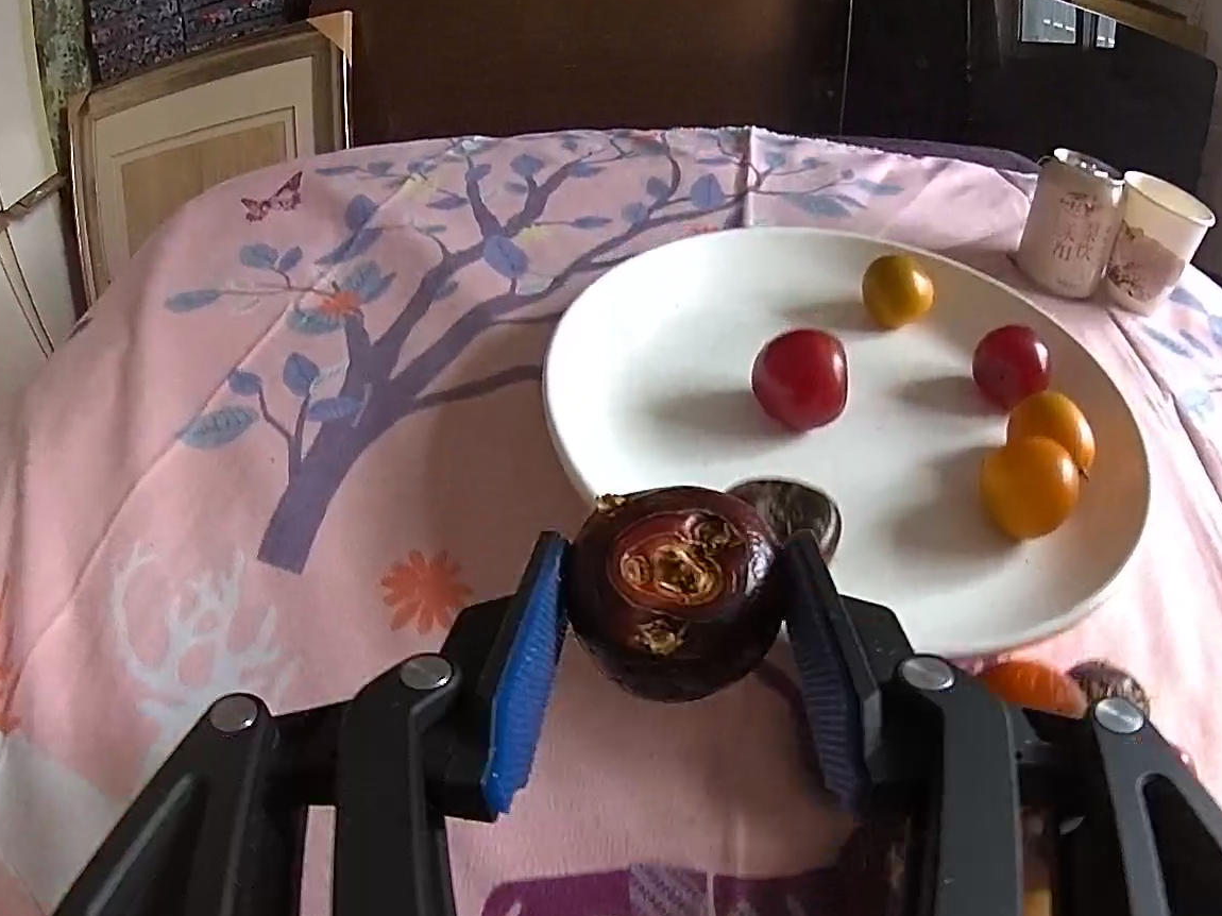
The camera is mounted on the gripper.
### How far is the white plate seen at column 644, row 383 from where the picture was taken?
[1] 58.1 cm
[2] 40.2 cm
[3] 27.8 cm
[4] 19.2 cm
[3] 27.8 cm

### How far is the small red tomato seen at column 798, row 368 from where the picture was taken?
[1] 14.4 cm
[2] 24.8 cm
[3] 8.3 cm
[2] 24.8 cm

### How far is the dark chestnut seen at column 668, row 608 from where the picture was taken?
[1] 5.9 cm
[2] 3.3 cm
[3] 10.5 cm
[3] 10.5 cm

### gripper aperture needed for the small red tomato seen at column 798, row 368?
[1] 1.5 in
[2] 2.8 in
[1] 1.5 in

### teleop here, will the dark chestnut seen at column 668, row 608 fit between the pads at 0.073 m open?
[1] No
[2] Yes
[2] Yes

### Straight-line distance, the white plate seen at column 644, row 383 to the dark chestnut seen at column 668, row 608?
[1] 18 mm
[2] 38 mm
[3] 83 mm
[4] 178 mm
[4] 178 mm

